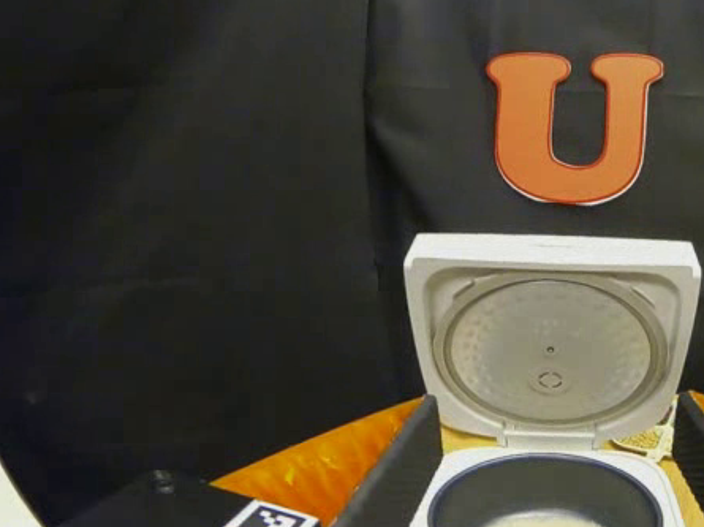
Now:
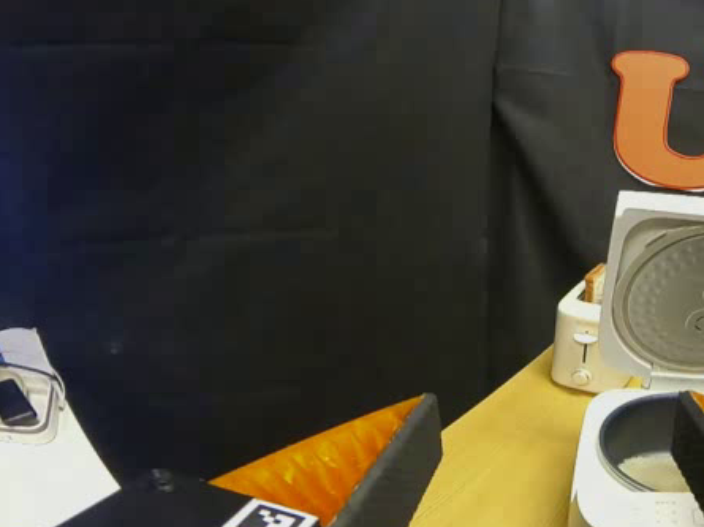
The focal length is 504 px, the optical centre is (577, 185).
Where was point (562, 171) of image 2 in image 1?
[444, 193]
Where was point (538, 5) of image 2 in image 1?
[408, 13]
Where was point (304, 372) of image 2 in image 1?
[206, 419]
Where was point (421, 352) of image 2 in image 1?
[322, 389]
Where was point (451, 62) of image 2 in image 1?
[315, 85]
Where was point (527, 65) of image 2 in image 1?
[400, 80]
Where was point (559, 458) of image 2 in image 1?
hidden
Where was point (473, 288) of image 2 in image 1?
[372, 322]
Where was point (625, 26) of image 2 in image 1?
[501, 27]
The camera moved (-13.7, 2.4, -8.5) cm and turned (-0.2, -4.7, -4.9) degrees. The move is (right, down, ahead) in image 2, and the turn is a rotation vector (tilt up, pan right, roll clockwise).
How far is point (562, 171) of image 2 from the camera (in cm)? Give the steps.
Match in image 1: (444, 193)
Lens distortion: small
Corrected for the turn = (444, 193) rotated by (0.2, 4.7, 4.9) degrees = (487, 182)
Disparity in x = 487 - 562 = -75 px
Pixels from centre = 487 - 577 = -90 px
Depth = (focal length × move right - pixels from centre × move ahead) / disparity = (504 × (-13.7) - (-90) × (-8.5)) / (-75) = (-6904.8 - 765) / (-75) = -7669.8 / (-75) = 102.3 cm
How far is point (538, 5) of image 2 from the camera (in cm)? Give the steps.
Match in image 1: (408, 13)
Lens distortion: too large to triangulate
Depth ≈ 98.9 cm
